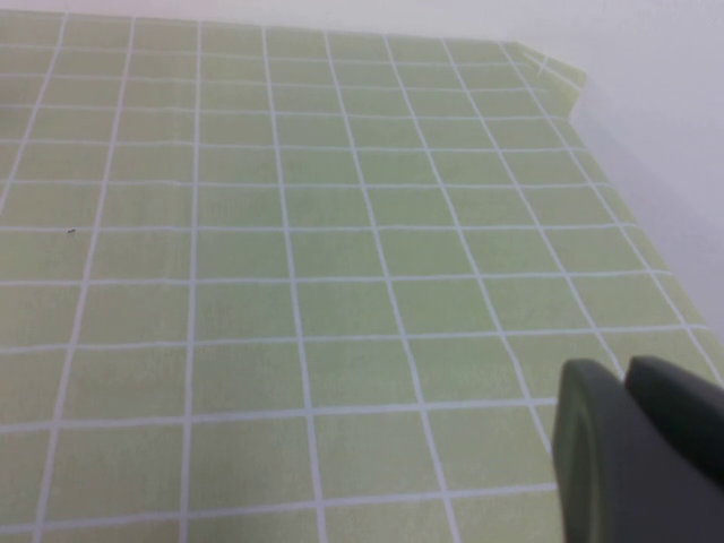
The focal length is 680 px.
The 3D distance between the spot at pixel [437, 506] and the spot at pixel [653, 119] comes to 41.8 cm.
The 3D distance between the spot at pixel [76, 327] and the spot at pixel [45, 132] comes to 16.2 cm.
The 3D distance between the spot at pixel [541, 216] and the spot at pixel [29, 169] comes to 28.9 cm.
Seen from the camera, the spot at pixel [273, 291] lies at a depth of 32.8 cm.
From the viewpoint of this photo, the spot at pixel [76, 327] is 29.8 cm away.
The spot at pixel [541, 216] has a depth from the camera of 39.8 cm.
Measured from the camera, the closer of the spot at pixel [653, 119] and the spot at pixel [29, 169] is the spot at pixel [29, 169].
